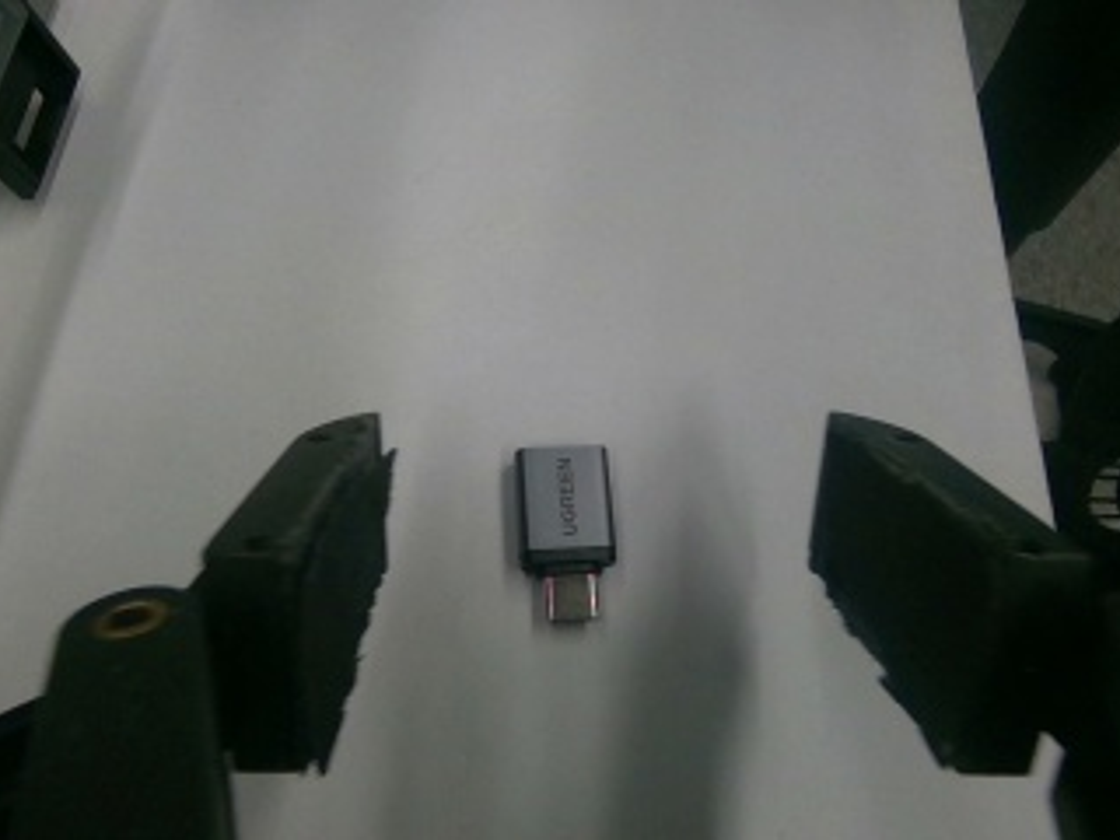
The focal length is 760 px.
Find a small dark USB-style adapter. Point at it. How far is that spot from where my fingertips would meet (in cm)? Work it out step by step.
Where the fingertips would meet: pixel (600, 470), depth ≈ 11.4 cm
Small dark USB-style adapter: pixel (568, 544), depth ≈ 11.2 cm
Forward = object depth - fingertip depth = 11.2 - 11.4 = -0.2 cm
Right of the fingertips ≈ -0.5 cm
Down from the fingertips ≈ 1.1 cm
Total distance = √(forward² + right² + down²) = √((-0.2)² + (-0.5)² + 1.1²) = 1.2 cm
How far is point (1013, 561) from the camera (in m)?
0.07
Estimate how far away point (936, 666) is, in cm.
7.3
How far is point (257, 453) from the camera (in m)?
0.12
